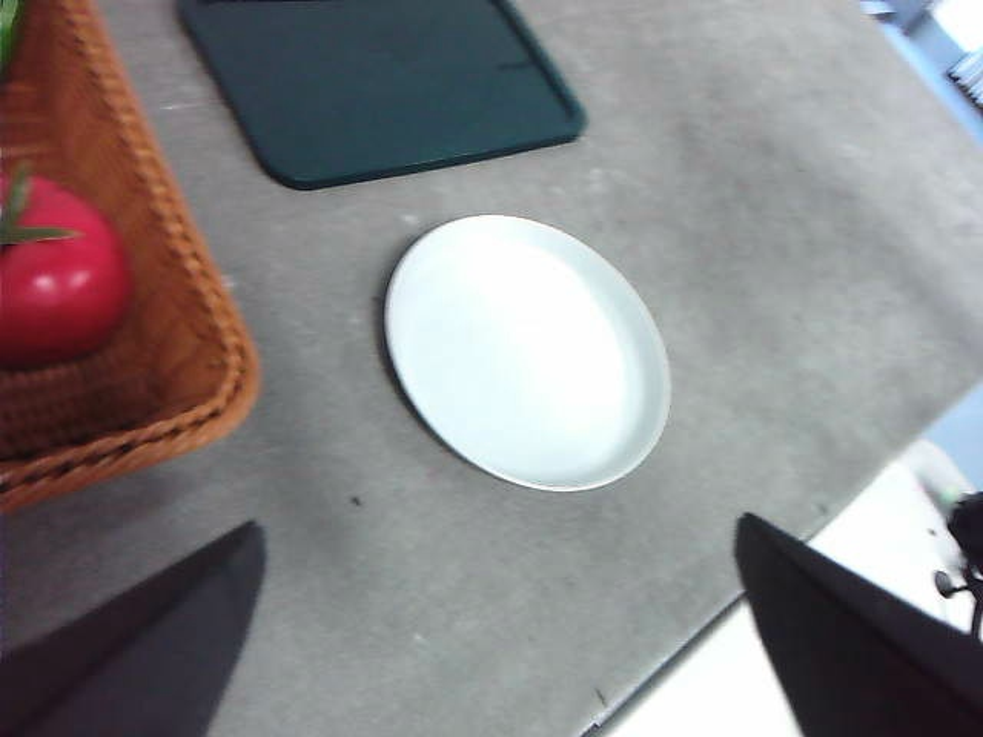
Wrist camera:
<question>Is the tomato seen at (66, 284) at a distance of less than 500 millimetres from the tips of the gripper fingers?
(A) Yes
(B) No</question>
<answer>(A) Yes</answer>
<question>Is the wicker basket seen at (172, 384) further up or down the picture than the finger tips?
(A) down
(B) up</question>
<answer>(B) up</answer>
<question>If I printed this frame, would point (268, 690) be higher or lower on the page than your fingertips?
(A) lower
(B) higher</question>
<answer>(A) lower</answer>
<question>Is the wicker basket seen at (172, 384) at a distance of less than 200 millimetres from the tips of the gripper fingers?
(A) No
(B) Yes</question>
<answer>(A) No</answer>
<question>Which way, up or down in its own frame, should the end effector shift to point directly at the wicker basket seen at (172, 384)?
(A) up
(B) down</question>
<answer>(B) down</answer>
